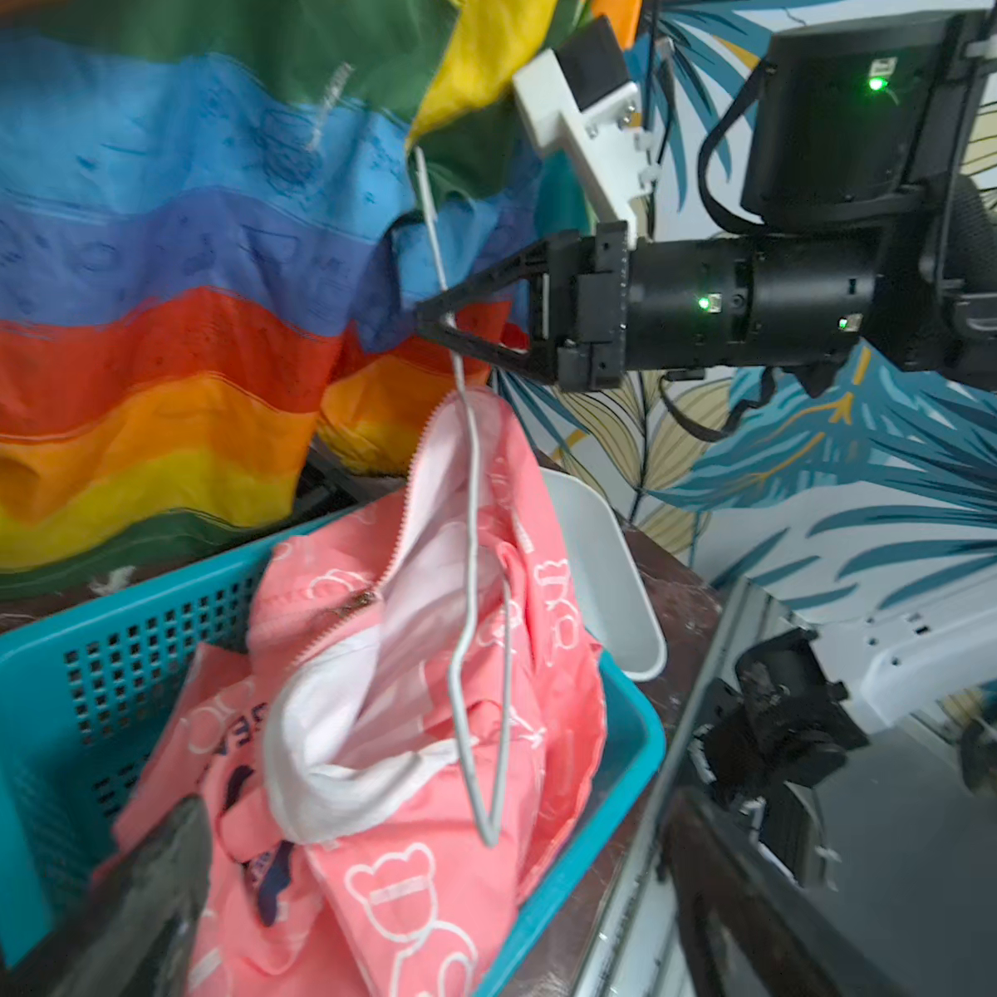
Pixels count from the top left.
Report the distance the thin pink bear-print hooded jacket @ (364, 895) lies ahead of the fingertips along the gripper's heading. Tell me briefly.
5.6 cm.
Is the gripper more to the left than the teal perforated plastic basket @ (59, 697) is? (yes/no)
no
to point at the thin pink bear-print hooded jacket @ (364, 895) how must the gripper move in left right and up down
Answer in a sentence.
The offset is 2.6 cm to the left and 12.1 cm down.
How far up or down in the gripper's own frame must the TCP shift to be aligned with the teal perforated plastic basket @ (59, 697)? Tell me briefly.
Go 14.1 cm down.
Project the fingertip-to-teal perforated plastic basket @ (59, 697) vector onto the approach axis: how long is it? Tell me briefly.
Around 16.3 cm forward.
